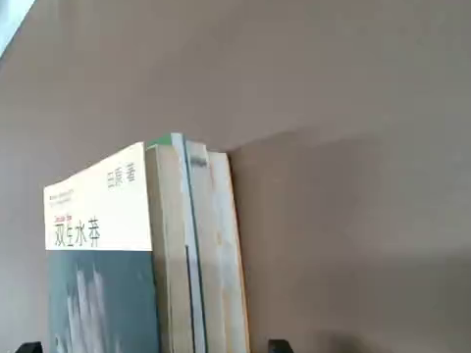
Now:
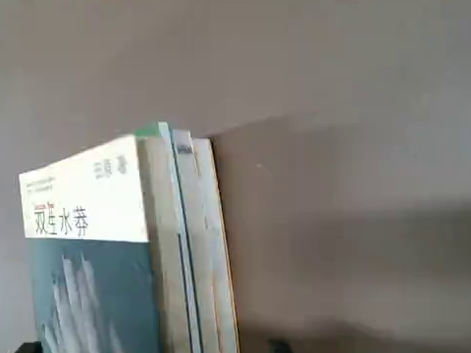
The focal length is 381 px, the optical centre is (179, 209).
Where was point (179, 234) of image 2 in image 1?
[187, 246]
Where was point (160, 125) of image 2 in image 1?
[173, 135]
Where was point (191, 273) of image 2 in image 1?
[199, 288]
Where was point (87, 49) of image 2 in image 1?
[117, 70]
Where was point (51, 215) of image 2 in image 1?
[69, 227]
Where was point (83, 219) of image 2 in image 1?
[96, 229]
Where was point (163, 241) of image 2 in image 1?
[169, 252]
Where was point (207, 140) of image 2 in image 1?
[224, 154]
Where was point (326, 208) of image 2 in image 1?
[344, 223]
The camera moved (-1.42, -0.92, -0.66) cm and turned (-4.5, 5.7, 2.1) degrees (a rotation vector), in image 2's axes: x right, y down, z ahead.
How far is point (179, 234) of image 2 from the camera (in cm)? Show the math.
Same point in image 1: (187, 246)
Lens distortion: small
With the camera's turn undone = (187, 246) rotated by (4.5, -5.7, -2.1) degrees = (150, 216)
Parallax in x = 150 - 179 = -29 px
Pixels from centre = 150 - 179 = -29 px
Depth = (focal length × move right - pixels from centre × move ahead) / parallax = (381 × (-1.42) - (-29) × (-0.66)) / (-29) = (-541.02 - 19.14) / (-29) = -560.16 / (-29) = 19.3 cm
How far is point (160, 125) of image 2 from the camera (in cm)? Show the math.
Same point in image 1: (173, 135)
Lens distortion: small
With the camera's turn undone = (173, 135) rotated by (4.5, -5.7, -2.1) degrees = (131, 104)
Parallax in x = 131 - 160 = -29 px
Pixels from centre = 131 - 179 = -48 px
Depth = (focal length × move right - pixels from centre × move ahead) / parallax = (381 × (-1.42) - (-48) × (-0.66)) / (-29) = (-541.02 - 31.68) / (-29) = -572.7 / (-29) = 19.7 cm
